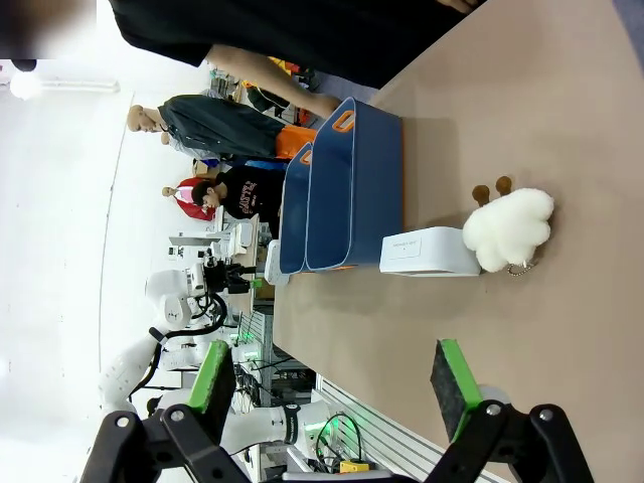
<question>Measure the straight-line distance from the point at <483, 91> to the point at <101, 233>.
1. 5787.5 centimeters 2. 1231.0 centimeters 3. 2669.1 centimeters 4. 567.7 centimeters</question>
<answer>4.</answer>
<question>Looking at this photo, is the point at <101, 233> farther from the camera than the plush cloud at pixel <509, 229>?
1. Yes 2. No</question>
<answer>1.</answer>
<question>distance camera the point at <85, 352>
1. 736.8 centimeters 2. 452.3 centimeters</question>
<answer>2.</answer>
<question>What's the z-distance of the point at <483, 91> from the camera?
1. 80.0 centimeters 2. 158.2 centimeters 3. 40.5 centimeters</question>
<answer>3.</answer>
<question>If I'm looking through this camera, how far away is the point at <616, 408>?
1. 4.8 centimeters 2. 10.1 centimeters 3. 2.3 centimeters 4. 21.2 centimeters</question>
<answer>4.</answer>
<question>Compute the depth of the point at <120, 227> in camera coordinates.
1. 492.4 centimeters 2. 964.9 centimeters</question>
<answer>1.</answer>
